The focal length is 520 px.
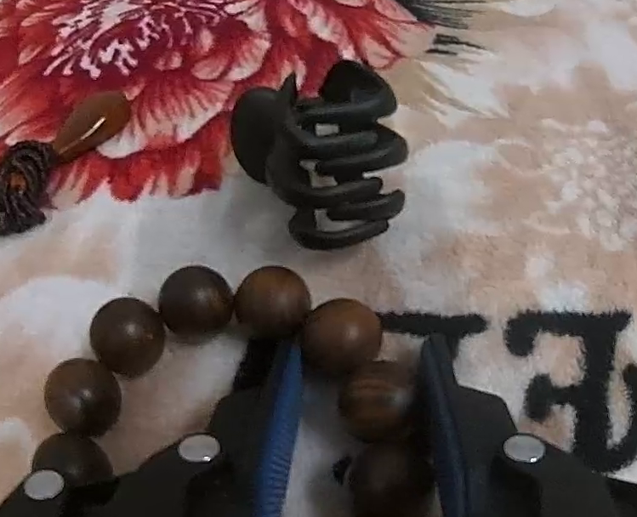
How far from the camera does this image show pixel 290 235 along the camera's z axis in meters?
0.152

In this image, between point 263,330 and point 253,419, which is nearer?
point 253,419

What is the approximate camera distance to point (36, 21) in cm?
22.5

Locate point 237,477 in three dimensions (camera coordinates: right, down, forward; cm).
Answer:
(-1.3, 3.6, 7.9)

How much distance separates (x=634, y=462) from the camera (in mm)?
106

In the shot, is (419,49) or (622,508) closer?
(622,508)

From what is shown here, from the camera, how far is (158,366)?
127mm

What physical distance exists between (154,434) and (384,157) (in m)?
0.088

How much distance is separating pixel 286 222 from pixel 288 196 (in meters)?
0.026

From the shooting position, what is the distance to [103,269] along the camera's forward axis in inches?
5.76

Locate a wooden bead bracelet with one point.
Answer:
[196, 307]

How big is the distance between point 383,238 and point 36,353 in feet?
0.345

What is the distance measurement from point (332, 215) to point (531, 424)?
2.86 inches

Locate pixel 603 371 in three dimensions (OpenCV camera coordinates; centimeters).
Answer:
(7.4, 3.1, 12.1)

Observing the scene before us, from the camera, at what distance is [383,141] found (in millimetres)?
127

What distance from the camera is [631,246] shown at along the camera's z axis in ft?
0.458

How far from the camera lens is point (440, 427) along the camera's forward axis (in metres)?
0.092
